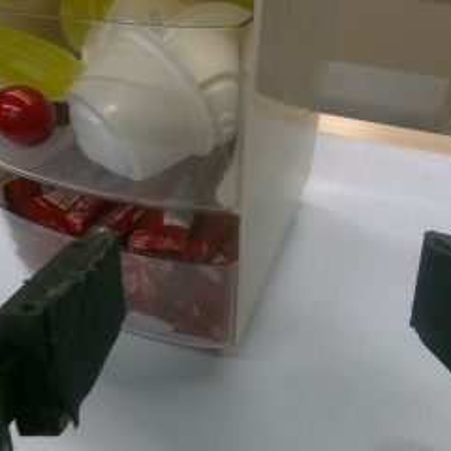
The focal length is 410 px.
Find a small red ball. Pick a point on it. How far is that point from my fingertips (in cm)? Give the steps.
Where the fingertips would meet: pixel (262, 249), depth ≈ 11.2 cm
Small red ball: pixel (21, 113), depth ≈ 11.1 cm
Ahead = object depth - fingertip depth = 11.1 - 11.2 = -0.1 cm
Right of the fingertips ≈ -6.6 cm
Down from the fingertips ≈ -3.7 cm
Total distance = √(ahead² + right² + down²) = √((-0.1)² + (-6.6)² + (-3.7)²) = 7.6 cm
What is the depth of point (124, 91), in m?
0.120
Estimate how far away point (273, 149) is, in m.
0.160
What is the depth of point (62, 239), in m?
0.180
